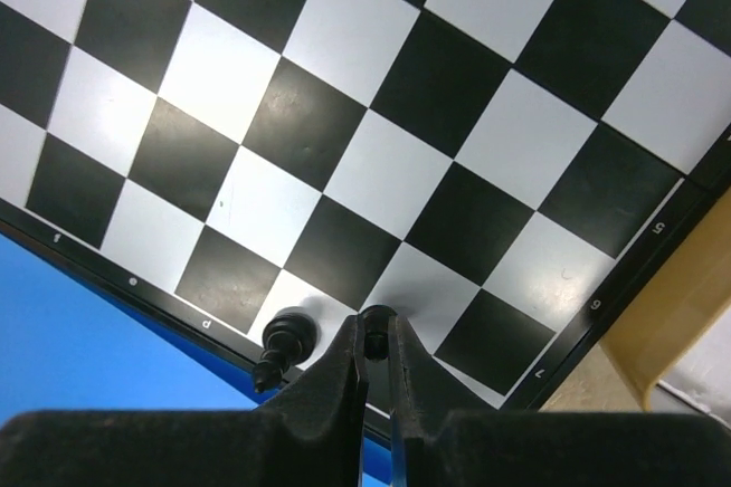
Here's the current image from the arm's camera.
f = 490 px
**Question:** How far is the board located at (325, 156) displaced sideways from the gripper fingers in inches?
**Answer:** Left by 0.7 inches

